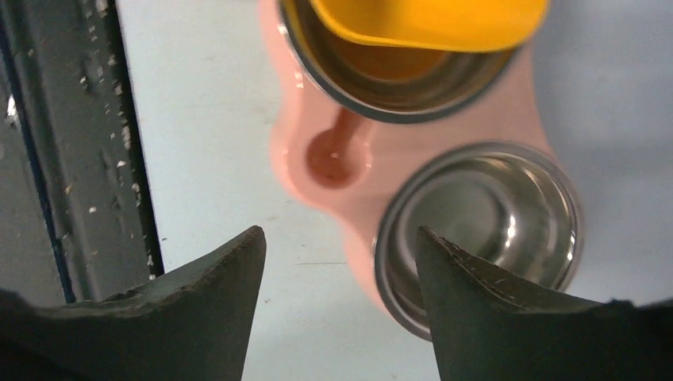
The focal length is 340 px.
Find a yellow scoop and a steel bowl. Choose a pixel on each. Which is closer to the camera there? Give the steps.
Yellow scoop: at (456, 25), depth ~ 17.1 cm
Steel bowl: at (491, 194), depth ~ 24.6 cm
Compare the depths: 17.1 < 24.6
Closer to the camera: yellow scoop
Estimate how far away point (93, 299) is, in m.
0.244
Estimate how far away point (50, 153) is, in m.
0.217
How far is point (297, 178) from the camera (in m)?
0.188
